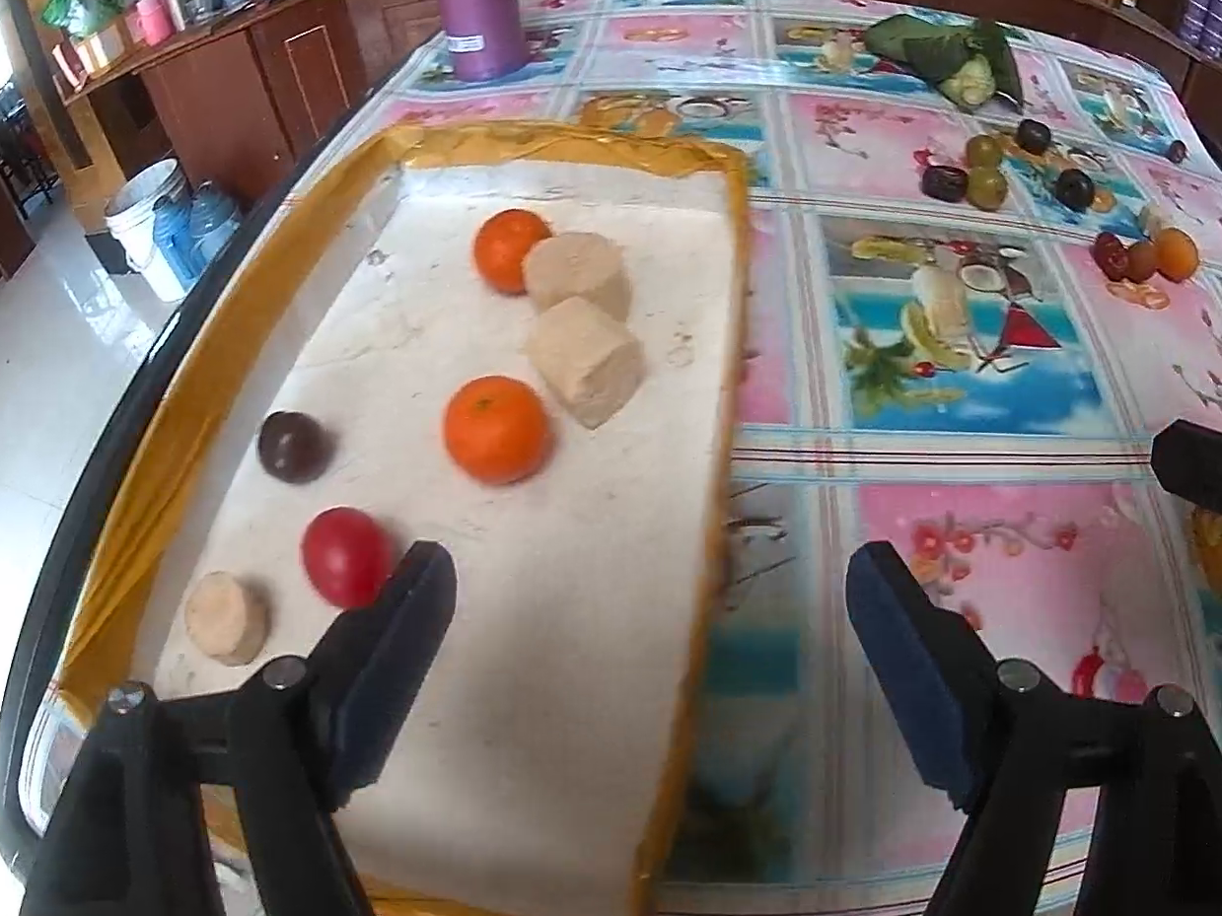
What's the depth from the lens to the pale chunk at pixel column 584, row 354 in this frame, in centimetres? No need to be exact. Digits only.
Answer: 19
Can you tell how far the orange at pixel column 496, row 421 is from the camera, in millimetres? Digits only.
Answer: 180
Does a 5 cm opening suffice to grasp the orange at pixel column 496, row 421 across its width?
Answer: yes
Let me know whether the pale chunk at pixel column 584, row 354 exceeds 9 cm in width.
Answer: no
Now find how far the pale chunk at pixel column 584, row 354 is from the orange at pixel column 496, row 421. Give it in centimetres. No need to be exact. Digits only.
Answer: 4
